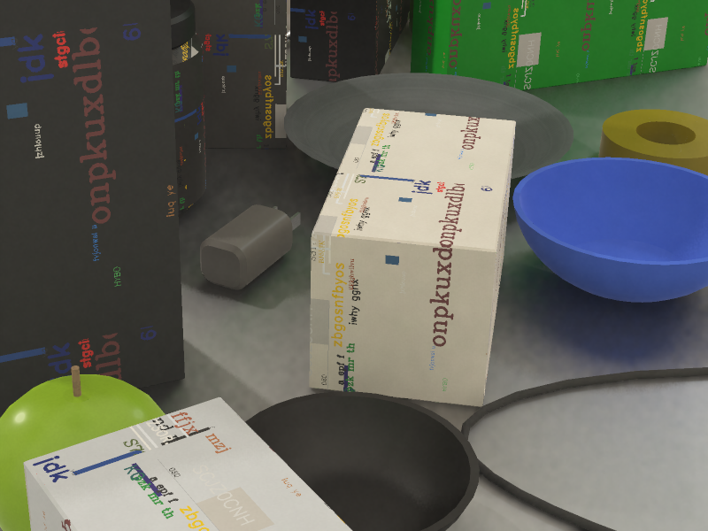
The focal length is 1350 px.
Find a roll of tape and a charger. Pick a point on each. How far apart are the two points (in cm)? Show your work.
Roll of tape: at (655, 133), depth ≈ 74.7 cm
Charger: at (247, 246), depth ≈ 59.7 cm
Offset in the image plane ≈ 22.4 cm
Depth offset = 74.7 − 59.7 = 15.0 cm
Straight-line distance = √(offset in the image plane² + depth offset²) = √(22.4² + 15.0²) = 27.0 cm
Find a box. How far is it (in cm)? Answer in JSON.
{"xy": [411, 257], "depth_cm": 50.2}
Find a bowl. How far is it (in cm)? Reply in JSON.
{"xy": [619, 226], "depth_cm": 65.4}
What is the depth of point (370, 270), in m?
0.507
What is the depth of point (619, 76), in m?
0.855
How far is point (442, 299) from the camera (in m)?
0.508
